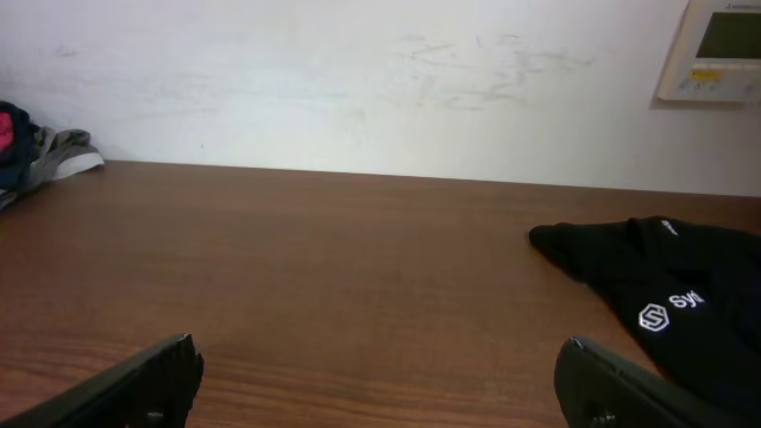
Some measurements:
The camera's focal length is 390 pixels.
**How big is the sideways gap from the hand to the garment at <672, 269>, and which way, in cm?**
29.2 cm to the right.

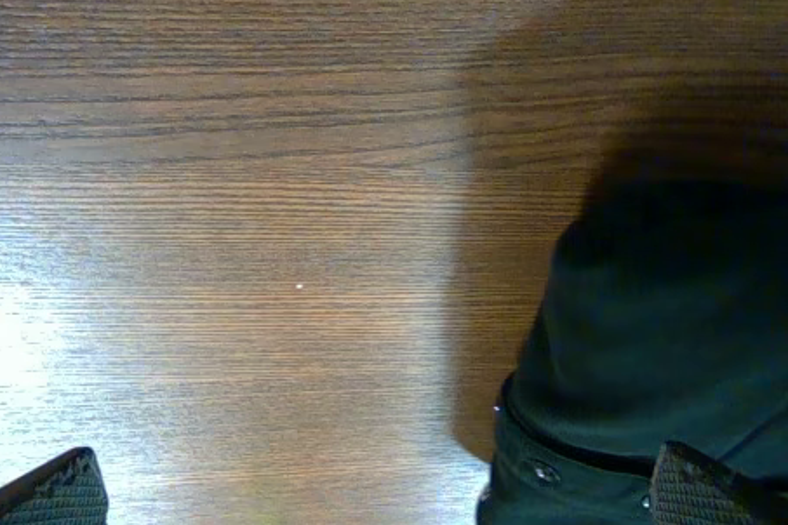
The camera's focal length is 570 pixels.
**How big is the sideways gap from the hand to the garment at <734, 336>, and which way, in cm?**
10.6 cm to the right.

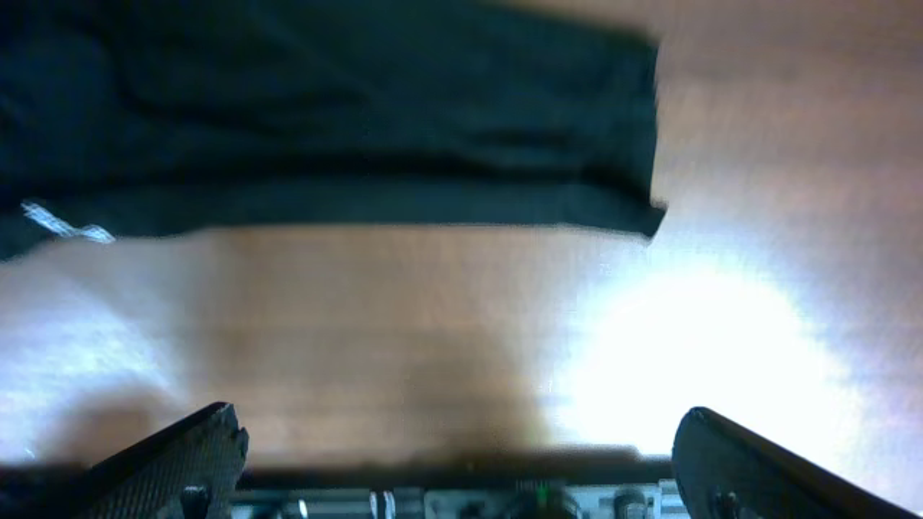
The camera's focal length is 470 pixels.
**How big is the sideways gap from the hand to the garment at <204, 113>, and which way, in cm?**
18.6 cm to the left.

